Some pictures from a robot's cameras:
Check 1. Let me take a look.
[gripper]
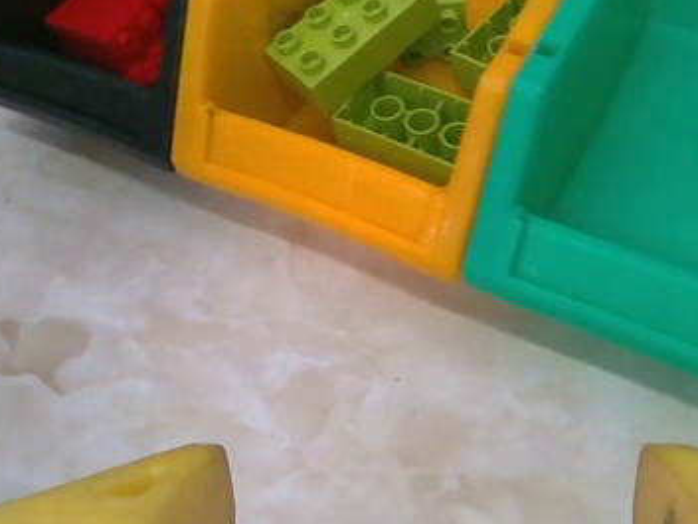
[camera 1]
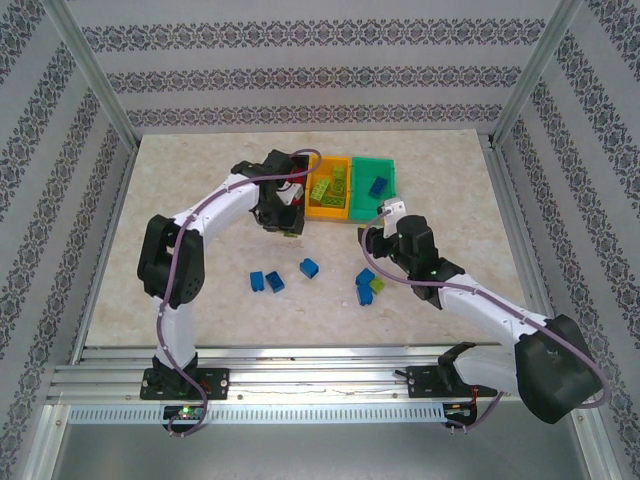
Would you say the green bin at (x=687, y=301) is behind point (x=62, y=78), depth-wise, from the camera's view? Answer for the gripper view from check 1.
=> nope
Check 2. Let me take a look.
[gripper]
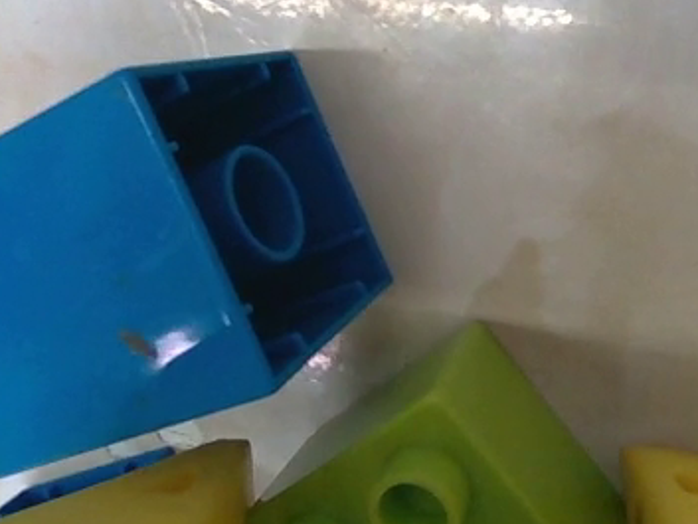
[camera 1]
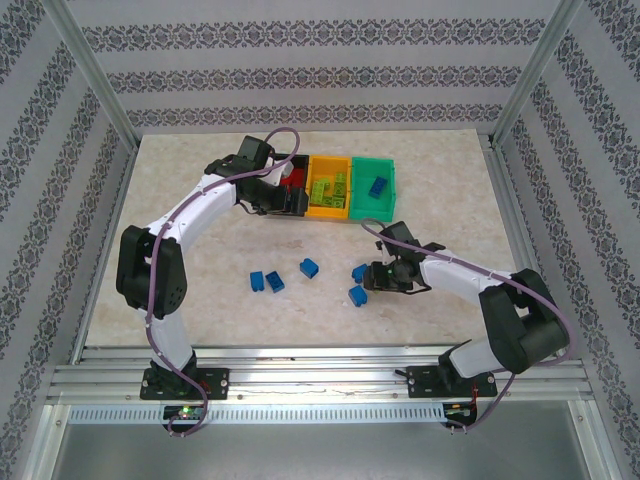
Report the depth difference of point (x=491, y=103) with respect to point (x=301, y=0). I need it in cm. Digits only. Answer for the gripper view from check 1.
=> -8.5
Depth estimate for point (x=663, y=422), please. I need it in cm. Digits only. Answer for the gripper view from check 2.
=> 9.0
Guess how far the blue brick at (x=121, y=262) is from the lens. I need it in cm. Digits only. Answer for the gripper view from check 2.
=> 7.3
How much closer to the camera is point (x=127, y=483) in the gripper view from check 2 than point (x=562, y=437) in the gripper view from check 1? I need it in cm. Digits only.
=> 16.2
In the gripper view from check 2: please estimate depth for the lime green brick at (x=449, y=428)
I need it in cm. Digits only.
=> 8.0
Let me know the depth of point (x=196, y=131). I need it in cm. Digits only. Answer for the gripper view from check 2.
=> 8.4
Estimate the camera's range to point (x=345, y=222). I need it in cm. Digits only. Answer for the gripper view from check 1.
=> 26.7
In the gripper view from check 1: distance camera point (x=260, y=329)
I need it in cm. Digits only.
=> 28.9
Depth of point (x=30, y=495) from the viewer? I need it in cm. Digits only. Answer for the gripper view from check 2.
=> 13.2
